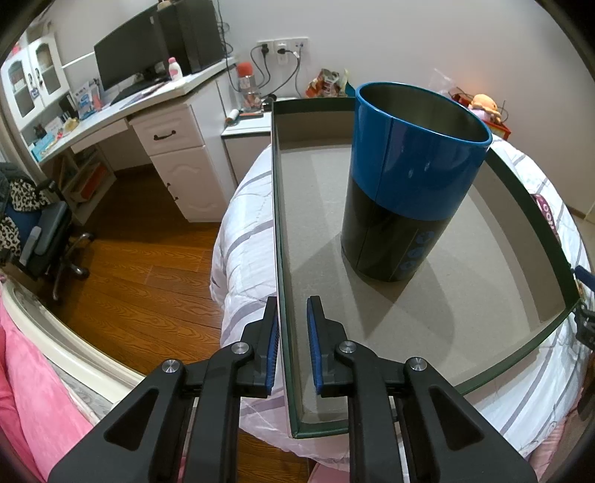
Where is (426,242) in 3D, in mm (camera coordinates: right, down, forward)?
(73, -1, 108)

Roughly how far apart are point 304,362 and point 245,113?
1.054m

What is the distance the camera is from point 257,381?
0.213 feet

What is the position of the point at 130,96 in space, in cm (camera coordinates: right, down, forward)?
(-77.7, -71.8, 73.4)

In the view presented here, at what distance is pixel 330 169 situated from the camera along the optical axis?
0.723 ft

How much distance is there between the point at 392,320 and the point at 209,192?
0.977m

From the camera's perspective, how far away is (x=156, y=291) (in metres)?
0.948

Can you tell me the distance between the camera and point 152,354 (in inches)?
30.51

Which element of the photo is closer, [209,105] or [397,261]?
[397,261]

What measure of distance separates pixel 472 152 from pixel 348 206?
0.252 ft

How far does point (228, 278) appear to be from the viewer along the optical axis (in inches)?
6.98

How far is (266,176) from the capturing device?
0.222 meters

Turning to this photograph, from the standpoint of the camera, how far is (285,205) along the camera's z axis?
19.7 centimetres

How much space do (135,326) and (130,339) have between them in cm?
7.1

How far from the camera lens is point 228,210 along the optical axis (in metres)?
0.223

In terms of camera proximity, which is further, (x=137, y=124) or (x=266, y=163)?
(x=137, y=124)

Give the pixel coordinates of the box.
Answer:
(283, 230)

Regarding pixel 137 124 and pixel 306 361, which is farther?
pixel 137 124
